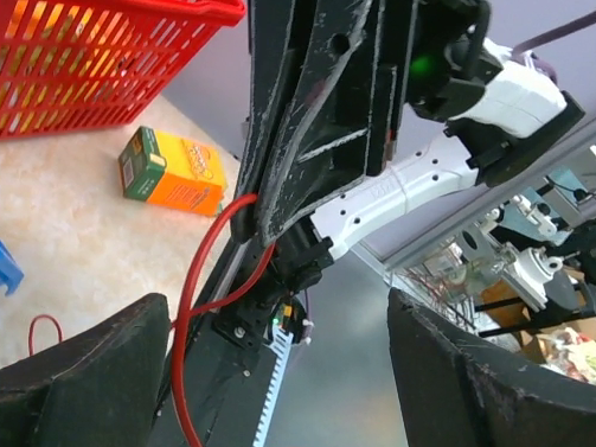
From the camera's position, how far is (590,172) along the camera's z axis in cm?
90.2

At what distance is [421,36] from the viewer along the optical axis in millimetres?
285

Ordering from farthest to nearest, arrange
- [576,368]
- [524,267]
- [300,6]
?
[576,368], [524,267], [300,6]

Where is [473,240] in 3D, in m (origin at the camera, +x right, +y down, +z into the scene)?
(0.438, 0.043, 1.183)

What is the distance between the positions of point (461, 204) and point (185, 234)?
1.683 feet

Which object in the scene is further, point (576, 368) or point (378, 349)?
point (576, 368)

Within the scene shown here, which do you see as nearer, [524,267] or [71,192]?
[71,192]

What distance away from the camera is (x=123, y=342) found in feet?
0.340

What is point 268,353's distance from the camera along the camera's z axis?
595 mm

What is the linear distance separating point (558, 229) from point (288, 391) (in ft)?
3.532

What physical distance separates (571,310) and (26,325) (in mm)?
1761

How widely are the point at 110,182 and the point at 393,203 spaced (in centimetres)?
35.6

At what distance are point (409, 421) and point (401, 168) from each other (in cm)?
45.4

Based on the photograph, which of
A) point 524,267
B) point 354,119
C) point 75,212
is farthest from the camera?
point 524,267

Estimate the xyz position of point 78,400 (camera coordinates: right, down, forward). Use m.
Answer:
(-0.040, 0.032, 0.080)

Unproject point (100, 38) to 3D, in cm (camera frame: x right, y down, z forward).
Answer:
(-19.4, -18.1, 44.7)

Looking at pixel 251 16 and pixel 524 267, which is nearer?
pixel 251 16

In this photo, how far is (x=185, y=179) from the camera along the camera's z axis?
589 millimetres

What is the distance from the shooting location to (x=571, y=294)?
5.711 feet

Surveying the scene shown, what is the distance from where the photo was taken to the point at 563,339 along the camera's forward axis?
266.4 centimetres

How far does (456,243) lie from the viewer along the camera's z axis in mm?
1094

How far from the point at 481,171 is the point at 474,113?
0.431 ft

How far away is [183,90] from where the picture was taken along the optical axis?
2.697ft
